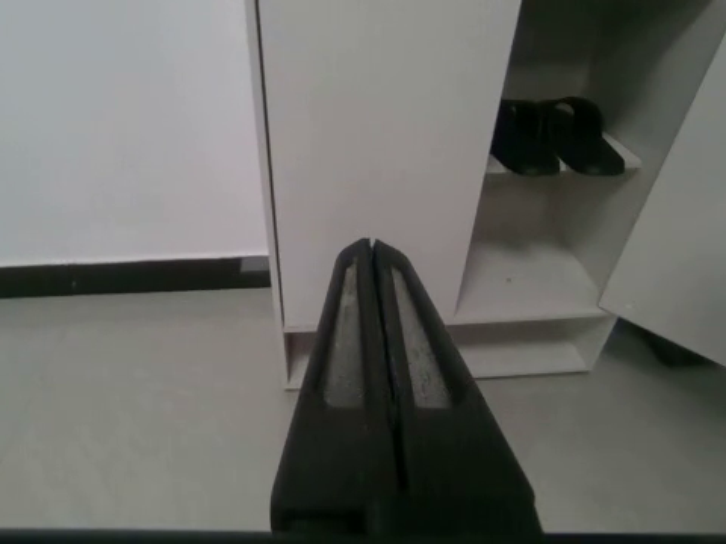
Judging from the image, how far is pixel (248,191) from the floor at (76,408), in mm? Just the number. 413
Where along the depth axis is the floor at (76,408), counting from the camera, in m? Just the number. 0.691
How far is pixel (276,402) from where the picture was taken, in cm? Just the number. 71.6
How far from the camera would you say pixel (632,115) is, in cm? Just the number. 63.8
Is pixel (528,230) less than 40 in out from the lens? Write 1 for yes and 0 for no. 1
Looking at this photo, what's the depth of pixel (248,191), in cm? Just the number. 78.1
